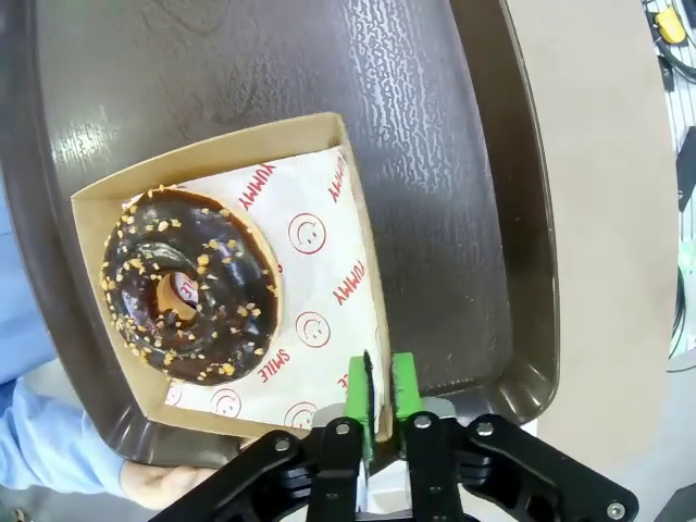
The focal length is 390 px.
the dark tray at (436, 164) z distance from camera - 0.372 m
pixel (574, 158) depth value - 0.373 m
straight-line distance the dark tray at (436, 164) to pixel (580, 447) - 0.476 m
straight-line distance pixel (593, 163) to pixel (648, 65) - 0.163 m
